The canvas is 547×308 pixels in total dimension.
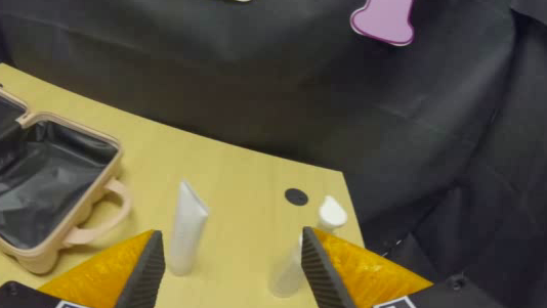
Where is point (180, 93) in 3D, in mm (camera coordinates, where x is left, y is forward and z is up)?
(225, 791, 168)

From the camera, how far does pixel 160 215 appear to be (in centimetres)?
55.8

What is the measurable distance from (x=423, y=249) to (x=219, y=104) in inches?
34.98

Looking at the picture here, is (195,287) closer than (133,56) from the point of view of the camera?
Yes

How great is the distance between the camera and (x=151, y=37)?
2.334 feet

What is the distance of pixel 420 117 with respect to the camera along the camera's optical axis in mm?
821

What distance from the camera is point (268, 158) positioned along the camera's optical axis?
83.2 centimetres

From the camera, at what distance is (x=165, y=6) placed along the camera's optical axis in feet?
2.208

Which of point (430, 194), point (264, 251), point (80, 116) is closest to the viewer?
point (264, 251)

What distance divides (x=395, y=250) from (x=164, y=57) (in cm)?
104.3

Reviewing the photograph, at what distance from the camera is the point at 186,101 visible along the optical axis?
80.4cm

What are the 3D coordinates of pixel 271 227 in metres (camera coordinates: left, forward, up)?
(0.000, 0.614, -0.155)

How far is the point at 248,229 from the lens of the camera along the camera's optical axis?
59.4cm

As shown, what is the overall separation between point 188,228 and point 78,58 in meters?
0.674

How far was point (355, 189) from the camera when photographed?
0.950 m

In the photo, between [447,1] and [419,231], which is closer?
[447,1]

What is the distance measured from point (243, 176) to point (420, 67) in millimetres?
516

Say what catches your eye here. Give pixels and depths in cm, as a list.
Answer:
- white tube (185, 239): 39.8 cm
- white pump bottle (288, 275): 44.9 cm
